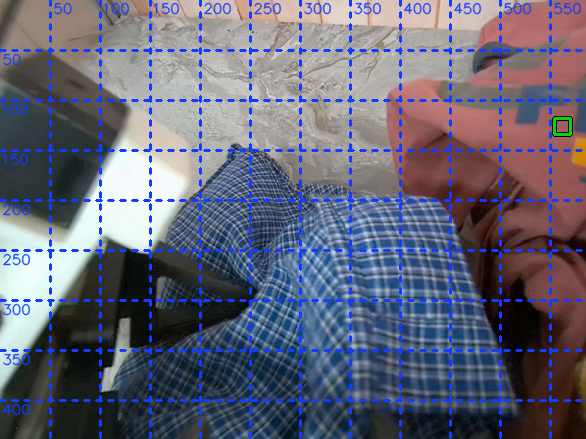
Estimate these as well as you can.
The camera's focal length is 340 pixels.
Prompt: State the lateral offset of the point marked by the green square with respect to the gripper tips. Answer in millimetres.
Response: right by 107 millimetres

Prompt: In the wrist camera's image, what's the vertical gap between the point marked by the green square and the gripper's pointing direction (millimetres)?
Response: up by 65 millimetres

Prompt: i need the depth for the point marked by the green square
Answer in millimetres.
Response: around 131 millimetres

